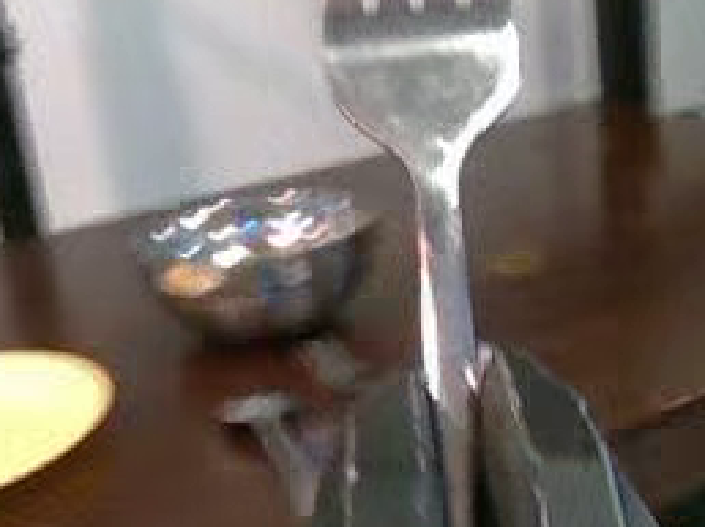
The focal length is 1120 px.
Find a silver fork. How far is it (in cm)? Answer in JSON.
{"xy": [424, 69], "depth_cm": 13.2}
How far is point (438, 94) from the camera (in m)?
0.131
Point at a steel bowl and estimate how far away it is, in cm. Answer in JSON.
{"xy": [260, 266], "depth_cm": 64.3}
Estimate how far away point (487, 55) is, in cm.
13.4
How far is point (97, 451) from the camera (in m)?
0.562
